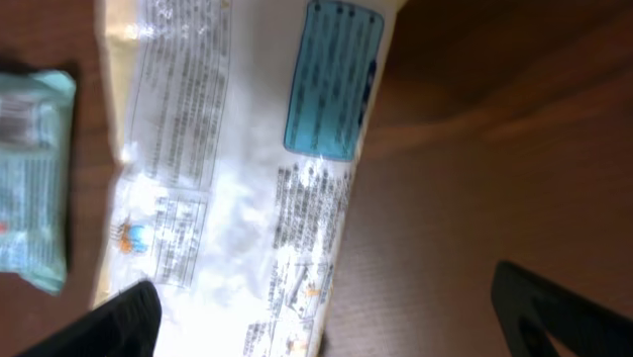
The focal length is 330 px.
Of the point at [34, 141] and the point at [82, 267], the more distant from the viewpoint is the point at [82, 267].
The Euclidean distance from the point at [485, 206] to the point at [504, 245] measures 0.026 m.
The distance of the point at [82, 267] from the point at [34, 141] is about 0.085 m.
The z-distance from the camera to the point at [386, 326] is 0.199 m.
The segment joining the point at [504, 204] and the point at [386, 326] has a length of 0.099 m.
